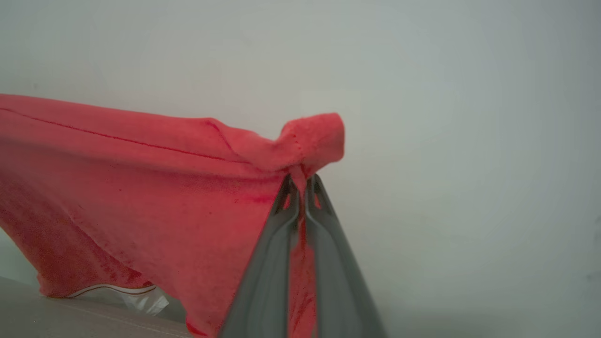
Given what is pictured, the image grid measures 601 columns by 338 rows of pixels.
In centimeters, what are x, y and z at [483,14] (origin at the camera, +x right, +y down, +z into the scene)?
(15.9, -13.1, 18.9)

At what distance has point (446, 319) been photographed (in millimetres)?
360

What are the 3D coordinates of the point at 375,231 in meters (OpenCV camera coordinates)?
(0.101, 0.086, 0.302)

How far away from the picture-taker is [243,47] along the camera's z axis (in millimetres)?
228

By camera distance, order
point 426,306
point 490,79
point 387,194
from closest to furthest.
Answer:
point 490,79 < point 387,194 < point 426,306

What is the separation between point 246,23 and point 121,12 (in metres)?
0.135

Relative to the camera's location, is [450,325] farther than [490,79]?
Yes

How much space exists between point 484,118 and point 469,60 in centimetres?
6.0

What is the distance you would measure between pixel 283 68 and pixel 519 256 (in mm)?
377

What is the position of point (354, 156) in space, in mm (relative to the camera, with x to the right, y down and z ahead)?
(63, -12, 261)

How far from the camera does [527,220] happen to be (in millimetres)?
265

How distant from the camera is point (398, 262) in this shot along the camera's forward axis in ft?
1.049

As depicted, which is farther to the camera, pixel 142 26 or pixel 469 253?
pixel 469 253

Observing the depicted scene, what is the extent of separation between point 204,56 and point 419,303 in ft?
1.476

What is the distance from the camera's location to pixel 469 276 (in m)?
0.314

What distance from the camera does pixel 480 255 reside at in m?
0.296

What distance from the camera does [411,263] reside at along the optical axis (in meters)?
0.317

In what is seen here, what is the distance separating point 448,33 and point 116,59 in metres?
0.341

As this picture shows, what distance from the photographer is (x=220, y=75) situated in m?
0.244

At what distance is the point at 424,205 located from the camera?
276 mm

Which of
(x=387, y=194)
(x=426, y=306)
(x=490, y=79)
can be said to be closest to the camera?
(x=490, y=79)

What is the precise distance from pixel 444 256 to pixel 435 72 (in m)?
0.237

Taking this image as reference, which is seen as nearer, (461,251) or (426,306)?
(461,251)
